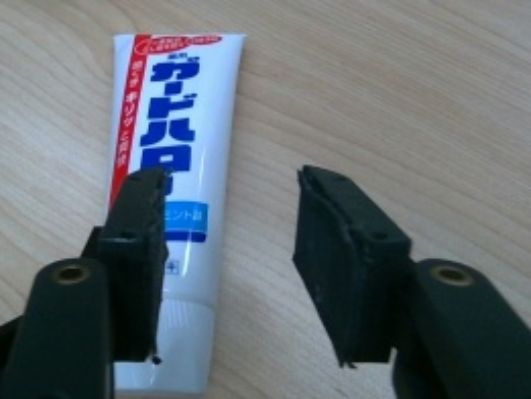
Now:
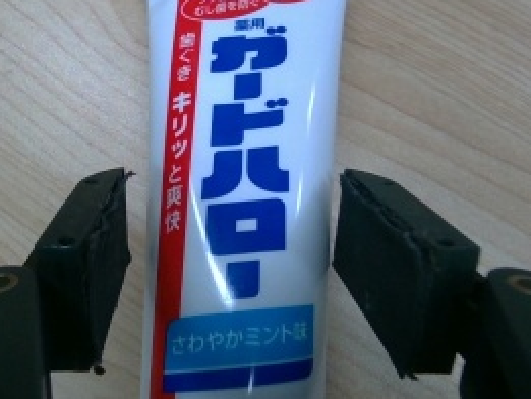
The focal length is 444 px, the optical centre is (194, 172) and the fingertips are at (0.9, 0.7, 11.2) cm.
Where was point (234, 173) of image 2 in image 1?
[161, 132]
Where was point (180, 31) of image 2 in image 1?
[133, 60]
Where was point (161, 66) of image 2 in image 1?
[120, 80]
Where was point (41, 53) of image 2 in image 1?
[43, 83]
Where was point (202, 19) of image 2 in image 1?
[147, 53]
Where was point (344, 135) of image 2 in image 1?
[245, 128]
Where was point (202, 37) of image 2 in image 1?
[147, 63]
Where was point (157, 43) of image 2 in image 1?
[118, 69]
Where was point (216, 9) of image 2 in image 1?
[157, 48]
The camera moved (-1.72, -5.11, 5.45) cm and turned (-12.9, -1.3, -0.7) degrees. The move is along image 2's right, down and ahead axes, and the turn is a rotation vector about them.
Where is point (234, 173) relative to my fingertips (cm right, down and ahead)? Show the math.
Match in image 1: (161, 132)
Lens distortion: small
Without the rotation = (161, 132) rotated by (12.9, 1.3, 0.7) degrees = (171, 27)
Parallax in y = 27 − 173 = -146 px
Pixels from centre = 27 − 172 = -145 px
Depth = (focal length × move down − pixels from centre × move ahead) ÷ parallax = (444 × (-5.11) − (-145) × 5.45) ÷ (-146) = (-2268.84 − (-790.25)) ÷ (-146) = -1478.59 ÷ (-146) = 10.1 cm
Right of the camera = (x − centre x) × depth ÷ focal length = (234 − 194) × 10.1 ÷ 444 = 0.9 cm
Down from the camera = (y − centre y) × depth ÷ focal length = (173 − 172) × 10.1 ÷ 444 = 0.0 cm
From the fingertips = (right, down, depth) − fingertips = (0.9, 0.0, 10.1) − (0.9, 0.7, 11.2) = (0.0, -0.7, -1.1) cm
Is that point where the fingertips would close? yes
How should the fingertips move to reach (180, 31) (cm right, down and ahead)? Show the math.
Match in image 1: (133, 60)
Lens distortion: small
Without the rotation = (133, 60) rotated by (12.9, 1.3, 0.7) degrees = (140, -55)
Parallax in y = -55 − 31 = -86 px
Pixels from centre = -55 − 172 = -227 px
Depth = (focal length × move down − pixels from centre × move ahead) ÷ parallax = (444 × (-5.11) − (-227) × 5.45) ÷ (-86) = (-2268.84 − (-1237.15)) ÷ (-86) = -1031.69 ÷ (-86) = 12.0 cm
Right of the camera = (x − centre x) × depth ÷ focal length = (180 − 194) × 12.0 ÷ 444 = -0.4 cm
Down from the camera = (y − centre y) × depth ÷ focal length = (31 − 172) × 12.0 ÷ 444 = -3.8 cm
From the fingertips = (right, down, depth) − fingertips = (-0.4, -3.8, 12.0) − (0.9, 0.7, 11.2) = (-1.3, -4.5, 0.8) cm
Is that point where the fingertips would close? no
